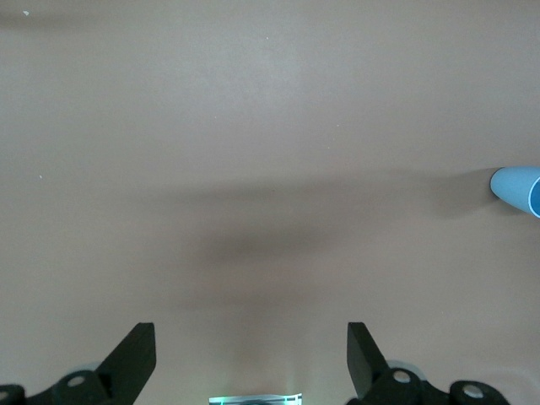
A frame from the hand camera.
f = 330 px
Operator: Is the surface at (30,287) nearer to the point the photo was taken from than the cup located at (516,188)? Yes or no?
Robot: No.
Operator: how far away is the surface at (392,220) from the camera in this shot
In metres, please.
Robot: 0.596 m.
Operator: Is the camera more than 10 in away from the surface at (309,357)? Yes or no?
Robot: Yes.
